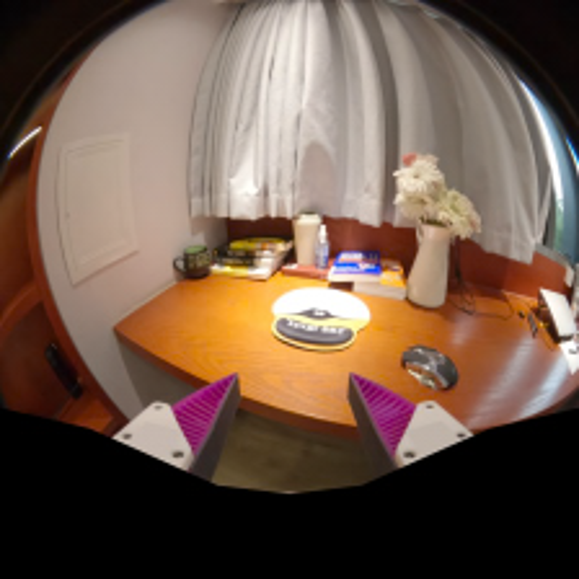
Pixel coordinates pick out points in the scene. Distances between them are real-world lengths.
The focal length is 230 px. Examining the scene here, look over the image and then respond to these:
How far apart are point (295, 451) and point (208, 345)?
2.713ft

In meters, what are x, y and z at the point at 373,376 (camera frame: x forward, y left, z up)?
(0.347, -0.142, -0.149)

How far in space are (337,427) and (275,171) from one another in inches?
24.33

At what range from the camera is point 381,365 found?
0.366 m

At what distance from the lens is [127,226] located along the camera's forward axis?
47.7 centimetres

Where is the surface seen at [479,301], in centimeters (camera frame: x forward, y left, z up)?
(53.3, -61.4, -4.0)

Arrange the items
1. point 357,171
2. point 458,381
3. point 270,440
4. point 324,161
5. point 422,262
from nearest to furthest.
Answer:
point 458,381 < point 422,262 < point 324,161 < point 357,171 < point 270,440

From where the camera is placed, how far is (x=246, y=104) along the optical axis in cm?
49.8

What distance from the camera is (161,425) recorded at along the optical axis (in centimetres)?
7.6

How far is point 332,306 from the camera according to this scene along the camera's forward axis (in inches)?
21.51

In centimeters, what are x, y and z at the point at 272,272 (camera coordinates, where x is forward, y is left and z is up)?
(72.3, 5.5, 5.2)

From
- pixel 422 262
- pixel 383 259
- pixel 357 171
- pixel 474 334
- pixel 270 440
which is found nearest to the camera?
pixel 474 334

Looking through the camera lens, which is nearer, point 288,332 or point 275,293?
point 288,332

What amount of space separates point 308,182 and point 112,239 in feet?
1.881

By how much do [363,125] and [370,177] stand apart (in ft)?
0.779

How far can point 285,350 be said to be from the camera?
417mm

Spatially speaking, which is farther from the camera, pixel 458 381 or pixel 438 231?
pixel 438 231

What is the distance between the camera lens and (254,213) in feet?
1.975

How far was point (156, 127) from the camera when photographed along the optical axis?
45.1cm

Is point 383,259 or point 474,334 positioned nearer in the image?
point 474,334

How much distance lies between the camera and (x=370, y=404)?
107 mm

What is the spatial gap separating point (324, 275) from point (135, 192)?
61.3 cm

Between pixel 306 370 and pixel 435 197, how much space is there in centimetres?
45.2
